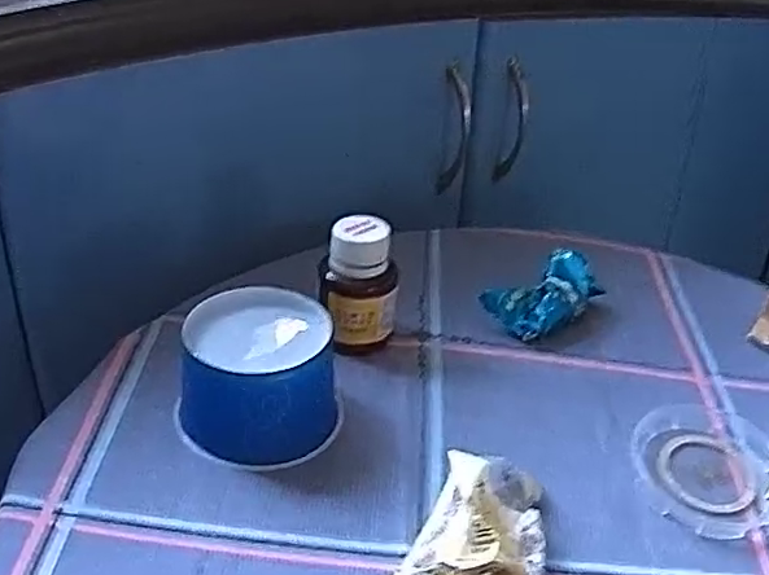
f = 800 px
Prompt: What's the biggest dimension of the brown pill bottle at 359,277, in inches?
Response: roughly 3.0 in

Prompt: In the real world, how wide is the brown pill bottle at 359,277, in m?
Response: roughly 0.043 m

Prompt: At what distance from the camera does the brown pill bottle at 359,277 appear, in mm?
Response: roughly 424 mm

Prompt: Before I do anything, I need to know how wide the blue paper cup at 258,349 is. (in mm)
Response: roughly 70 mm

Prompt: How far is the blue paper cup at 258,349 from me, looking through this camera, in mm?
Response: roughly 365 mm

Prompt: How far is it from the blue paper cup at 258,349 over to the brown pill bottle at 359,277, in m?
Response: roughly 0.086 m

